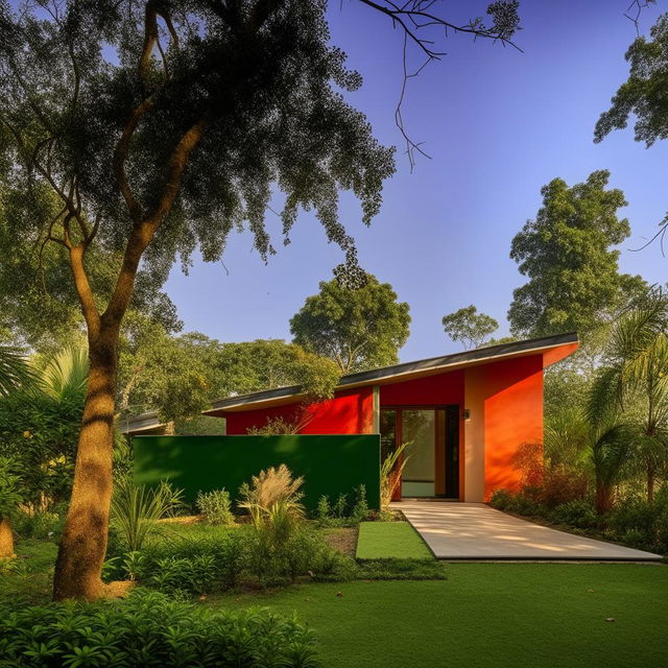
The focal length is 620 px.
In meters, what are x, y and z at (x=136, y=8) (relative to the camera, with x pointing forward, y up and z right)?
(7.60, 4.00, -2.43)

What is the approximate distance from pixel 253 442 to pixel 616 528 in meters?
6.22

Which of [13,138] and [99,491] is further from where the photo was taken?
[13,138]

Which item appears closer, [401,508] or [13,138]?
[13,138]

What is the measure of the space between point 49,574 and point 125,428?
8173mm

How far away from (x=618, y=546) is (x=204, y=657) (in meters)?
6.87

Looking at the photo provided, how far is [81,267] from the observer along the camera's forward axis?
6.05 m

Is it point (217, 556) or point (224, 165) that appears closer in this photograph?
point (217, 556)

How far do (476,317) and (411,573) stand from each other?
2899 centimetres

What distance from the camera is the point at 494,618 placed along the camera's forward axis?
5.02m

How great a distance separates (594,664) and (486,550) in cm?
364

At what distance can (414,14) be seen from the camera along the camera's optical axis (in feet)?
15.1

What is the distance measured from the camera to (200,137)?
622 cm

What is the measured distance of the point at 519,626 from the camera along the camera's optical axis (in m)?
4.83

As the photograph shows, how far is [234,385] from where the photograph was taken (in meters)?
34.4

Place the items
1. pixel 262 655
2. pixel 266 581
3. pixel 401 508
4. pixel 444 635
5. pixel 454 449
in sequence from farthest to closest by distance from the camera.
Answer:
pixel 454 449 > pixel 401 508 > pixel 266 581 > pixel 444 635 > pixel 262 655

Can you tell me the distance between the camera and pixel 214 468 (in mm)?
11531

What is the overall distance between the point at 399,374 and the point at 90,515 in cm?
836

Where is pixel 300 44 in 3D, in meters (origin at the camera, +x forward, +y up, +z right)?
(6.66, 3.12, -0.37)

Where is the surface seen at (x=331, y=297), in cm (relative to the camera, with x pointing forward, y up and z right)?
(3347, 195, -14)

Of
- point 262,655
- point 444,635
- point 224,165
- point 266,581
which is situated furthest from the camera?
point 224,165

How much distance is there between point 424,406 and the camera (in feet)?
49.4

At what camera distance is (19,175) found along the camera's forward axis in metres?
8.16
